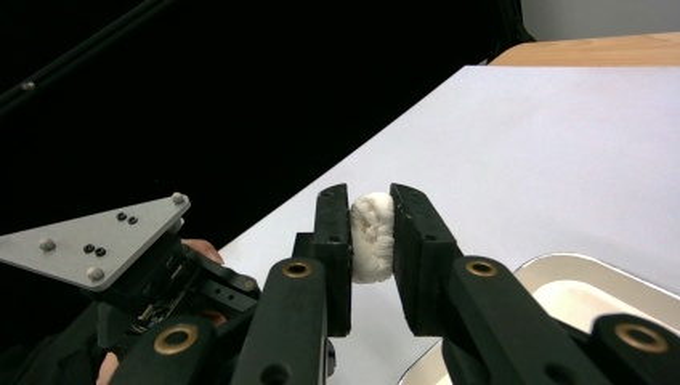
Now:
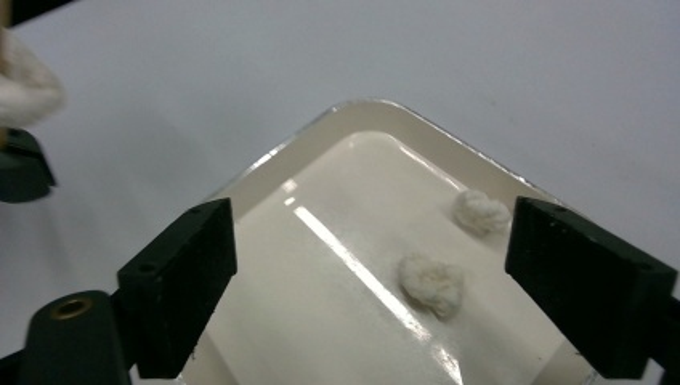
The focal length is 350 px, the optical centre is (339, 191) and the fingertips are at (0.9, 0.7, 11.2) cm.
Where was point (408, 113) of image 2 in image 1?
[602, 265]
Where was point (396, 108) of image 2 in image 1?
[589, 260]
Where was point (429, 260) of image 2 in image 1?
out of view
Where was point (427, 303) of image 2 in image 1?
out of view
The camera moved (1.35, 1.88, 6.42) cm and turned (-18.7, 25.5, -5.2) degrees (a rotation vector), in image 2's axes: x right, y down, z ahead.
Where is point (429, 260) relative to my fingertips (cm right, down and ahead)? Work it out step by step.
Same point in image 1: out of view, so can't triangulate
Estimated depth ≈ 14.0 cm
Right of the camera = (x − centre x) × depth ÷ focal length = (429 − 339) × 14.0 ÷ 350 = 3.6 cm
Down from the camera = (y − centre y) × depth ÷ focal length = (260 − 191) × 14.0 ÷ 350 = 2.8 cm
Offset = (right, down, depth) − fingertips = (3.6, 2.8, 14.0) − (0.9, 0.7, 11.2) = (2.7, 2.1, 2.8) cm
Is that point where the fingertips would close? no
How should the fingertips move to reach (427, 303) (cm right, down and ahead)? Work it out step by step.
Same point in image 1: out of view, so can't triangulate
Estimated depth ≈ 13.2 cm
Right of the camera = (x − centre x) × depth ÷ focal length = (427 − 339) × 13.2 ÷ 350 = 3.3 cm
Down from the camera = (y − centre y) × depth ÷ focal length = (303 − 191) × 13.2 ÷ 350 = 4.2 cm
Offset = (right, down, depth) − fingertips = (3.3, 4.2, 13.2) − (0.9, 0.7, 11.2) = (2.4, 3.5, 2.0) cm
Is that point where the fingertips would close? no
